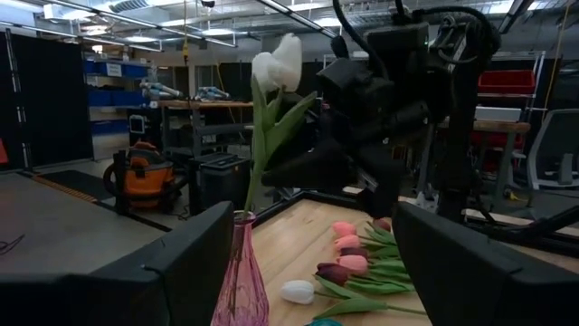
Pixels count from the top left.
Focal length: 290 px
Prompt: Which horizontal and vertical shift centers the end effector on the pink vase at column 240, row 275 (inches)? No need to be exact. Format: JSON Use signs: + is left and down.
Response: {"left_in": 3, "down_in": 7}

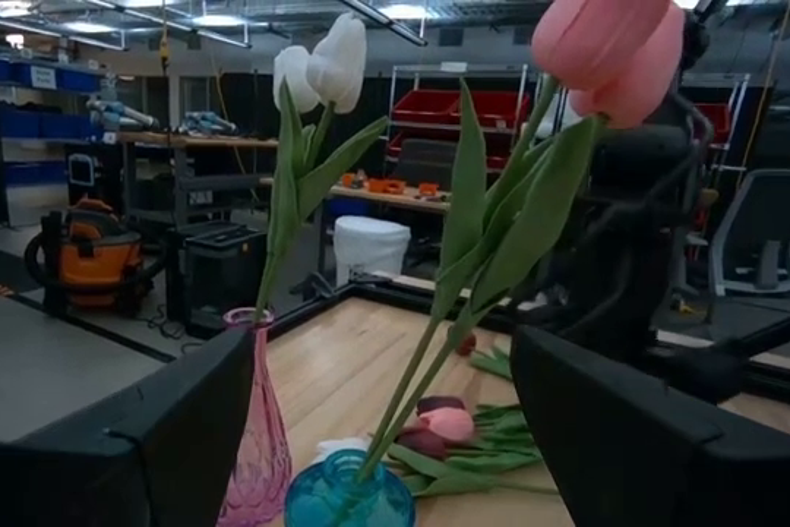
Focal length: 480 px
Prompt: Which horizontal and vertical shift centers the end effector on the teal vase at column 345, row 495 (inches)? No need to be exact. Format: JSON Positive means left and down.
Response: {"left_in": 0, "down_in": 6}

